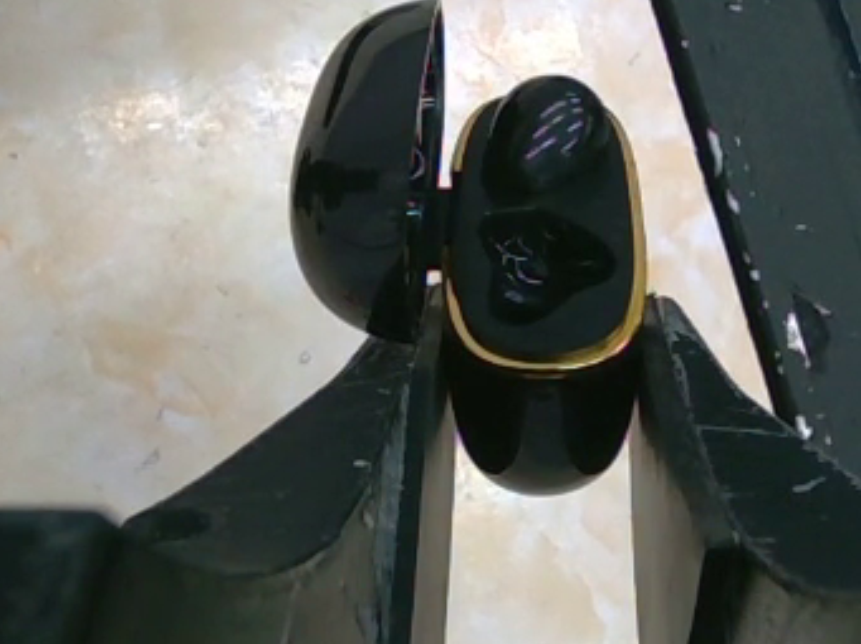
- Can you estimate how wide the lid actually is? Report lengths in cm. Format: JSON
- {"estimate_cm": 1.6}
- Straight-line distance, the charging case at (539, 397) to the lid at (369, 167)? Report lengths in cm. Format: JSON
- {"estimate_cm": 3.1}
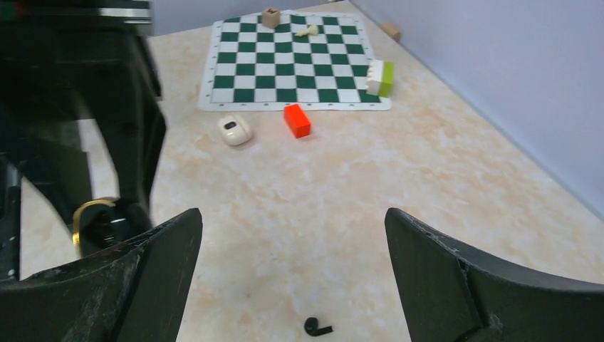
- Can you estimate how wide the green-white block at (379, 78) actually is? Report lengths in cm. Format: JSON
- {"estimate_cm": 4.7}
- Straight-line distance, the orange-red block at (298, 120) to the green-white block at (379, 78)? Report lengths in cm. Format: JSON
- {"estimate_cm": 17.6}
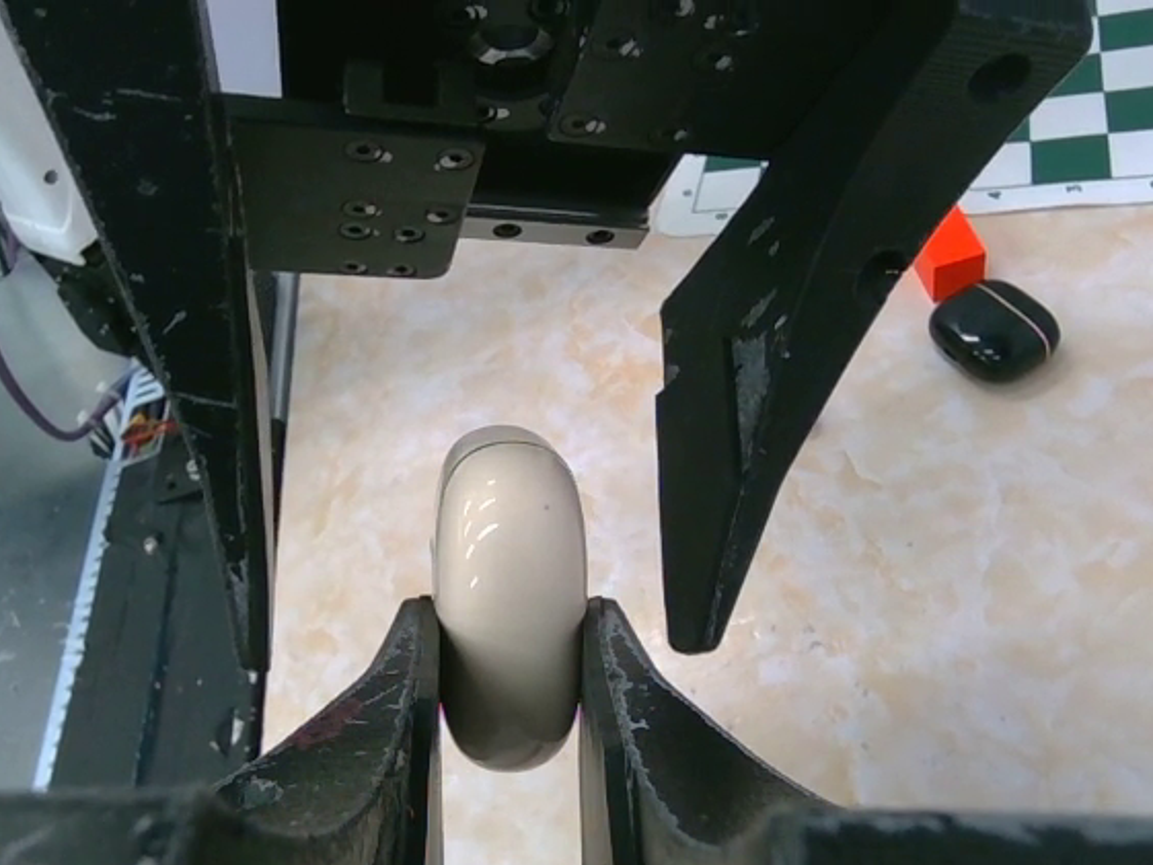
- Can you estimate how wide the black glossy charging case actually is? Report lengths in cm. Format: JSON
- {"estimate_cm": 5.1}
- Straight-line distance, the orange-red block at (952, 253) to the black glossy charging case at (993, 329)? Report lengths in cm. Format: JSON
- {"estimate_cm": 5.1}
